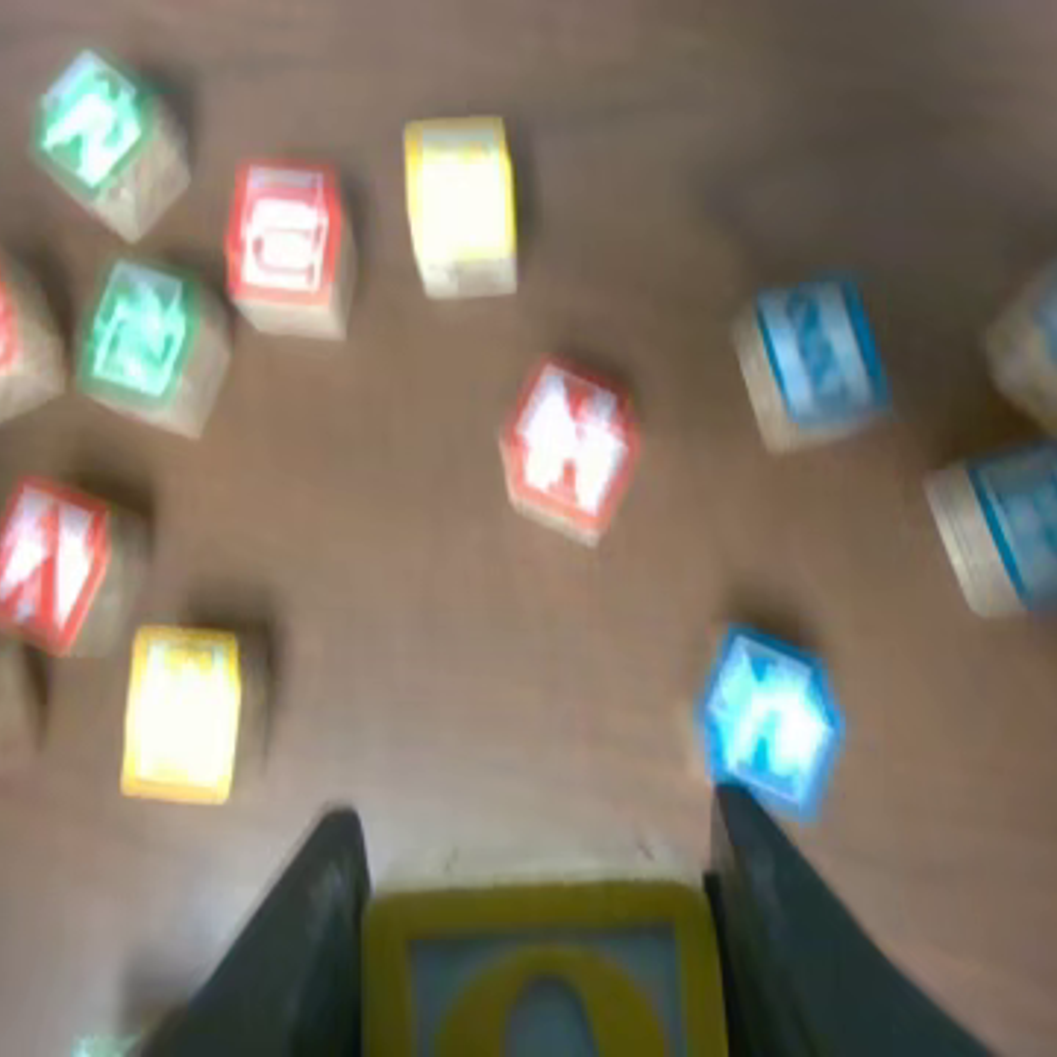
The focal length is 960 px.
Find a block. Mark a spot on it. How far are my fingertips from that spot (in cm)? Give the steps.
Where the fingertips would meet: at (505, 873), depth ≈ 9.5 cm
Block: at (1017, 512), depth ≈ 25.7 cm
Ahead = object depth - fingertip depth = 25.7 - 9.5 = 16.2 cm
Right of the fingertips ≈ 13.8 cm
Down from the fingertips ≈ -3.8 cm
Total distance = √(ahead² + right² + down²) = √(16.2² + 13.8² + (-3.8)²) = 21.6 cm
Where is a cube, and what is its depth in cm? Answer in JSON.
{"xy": [110, 136], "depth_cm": 27.7}
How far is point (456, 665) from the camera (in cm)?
28.5
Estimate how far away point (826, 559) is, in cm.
28.7
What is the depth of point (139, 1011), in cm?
27.5
